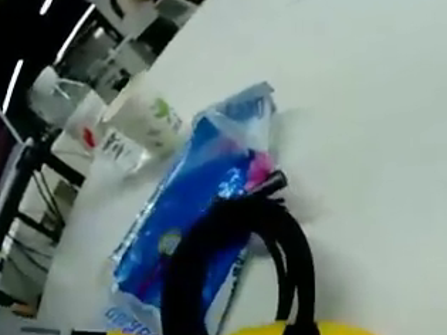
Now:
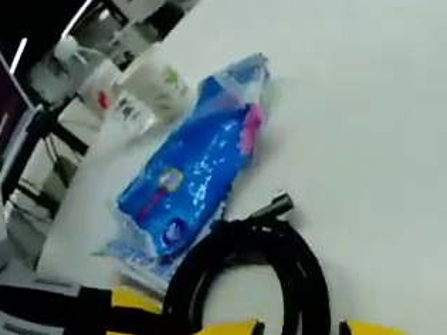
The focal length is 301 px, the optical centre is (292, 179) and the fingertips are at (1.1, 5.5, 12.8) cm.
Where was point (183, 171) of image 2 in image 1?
[182, 230]
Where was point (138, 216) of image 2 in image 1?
[136, 291]
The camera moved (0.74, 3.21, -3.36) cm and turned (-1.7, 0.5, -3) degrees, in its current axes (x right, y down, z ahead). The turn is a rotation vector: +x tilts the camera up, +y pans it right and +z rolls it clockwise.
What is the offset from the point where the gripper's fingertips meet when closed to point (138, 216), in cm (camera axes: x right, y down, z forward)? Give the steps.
In image 1: (136, 291)
Lens distortion: too large to triangulate
Estimated depth ≈ 20.7 cm
Right of the camera ≈ -11.7 cm
Down from the camera ≈ 2.8 cm
Offset = (right, down, depth) - fingertips = (-11.7, 2.8, 20.7) - (1.1, 5.5, 12.8) = (-12.8, -2.7, 7.9) cm
Is that point where the fingertips would close? no
